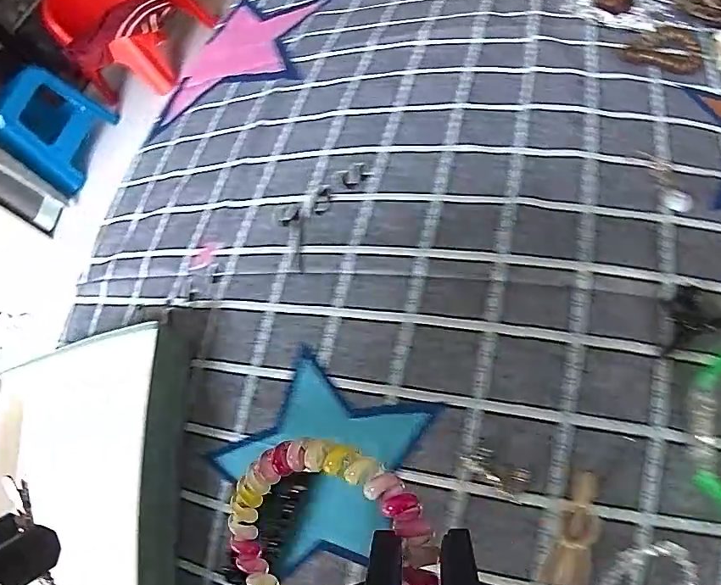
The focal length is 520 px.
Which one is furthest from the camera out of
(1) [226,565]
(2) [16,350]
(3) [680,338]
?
(2) [16,350]

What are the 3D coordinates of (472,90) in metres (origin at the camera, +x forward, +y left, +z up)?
(0.336, -0.071, 0.142)

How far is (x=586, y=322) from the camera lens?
0.24 meters

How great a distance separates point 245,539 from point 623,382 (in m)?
0.18

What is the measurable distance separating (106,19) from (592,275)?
1.99 metres

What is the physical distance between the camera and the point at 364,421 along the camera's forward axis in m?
0.26

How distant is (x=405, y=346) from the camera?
266 millimetres

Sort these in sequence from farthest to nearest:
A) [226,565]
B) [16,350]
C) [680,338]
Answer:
1. [16,350]
2. [226,565]
3. [680,338]

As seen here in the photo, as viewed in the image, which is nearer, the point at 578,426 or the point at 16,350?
the point at 578,426

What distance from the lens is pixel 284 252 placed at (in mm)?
327

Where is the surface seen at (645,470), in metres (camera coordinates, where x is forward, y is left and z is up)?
(0.195, -0.125, -0.074)

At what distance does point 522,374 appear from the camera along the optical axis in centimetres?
23.7

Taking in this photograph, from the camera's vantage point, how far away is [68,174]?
157.7 centimetres

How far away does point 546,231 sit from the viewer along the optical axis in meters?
0.27

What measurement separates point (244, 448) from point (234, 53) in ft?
1.32

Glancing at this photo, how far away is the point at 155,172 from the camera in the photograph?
0.43 m

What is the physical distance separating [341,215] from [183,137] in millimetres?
213

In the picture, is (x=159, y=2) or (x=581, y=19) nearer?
(x=581, y=19)

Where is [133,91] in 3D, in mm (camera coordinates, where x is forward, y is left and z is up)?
(1814, 885, 831)

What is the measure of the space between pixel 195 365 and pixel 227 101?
0.25m

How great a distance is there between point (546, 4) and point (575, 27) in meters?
0.04

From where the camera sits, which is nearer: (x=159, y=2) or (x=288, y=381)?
(x=288, y=381)

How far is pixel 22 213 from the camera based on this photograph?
1463 mm
